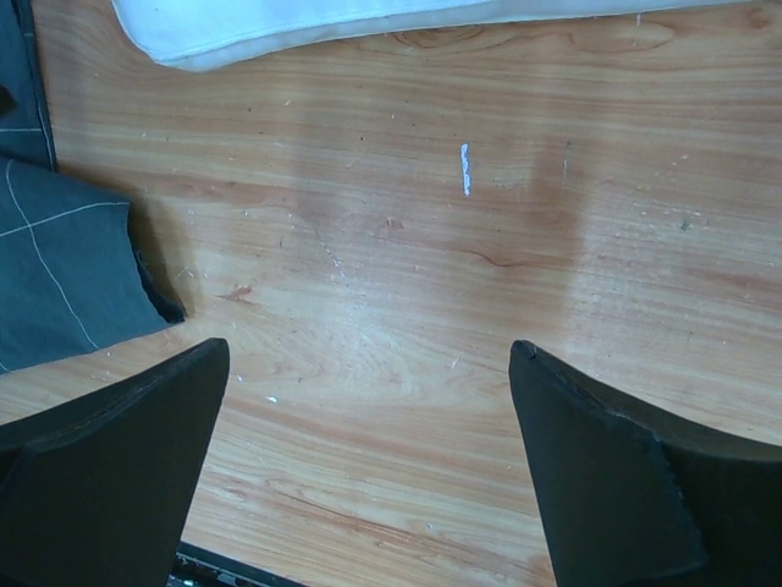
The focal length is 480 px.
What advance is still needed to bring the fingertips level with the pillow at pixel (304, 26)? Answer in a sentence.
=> For the fingertips to be even with the pillow at pixel (304, 26), the arm must advance 0.126 m.
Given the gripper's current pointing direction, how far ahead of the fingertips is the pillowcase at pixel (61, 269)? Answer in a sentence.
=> To be level with the pillowcase at pixel (61, 269), the gripper must still advance 0.127 m.
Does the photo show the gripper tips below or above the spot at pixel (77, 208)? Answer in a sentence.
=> In the photo, the gripper tips are below the spot at pixel (77, 208).
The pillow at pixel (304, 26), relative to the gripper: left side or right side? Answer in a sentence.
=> From the hand's current position, the pillow at pixel (304, 26) is to the left.
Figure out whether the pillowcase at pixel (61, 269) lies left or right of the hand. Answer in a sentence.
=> Relative to the end effector, the pillowcase at pixel (61, 269) falls on the left.
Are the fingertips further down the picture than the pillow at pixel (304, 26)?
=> Yes.
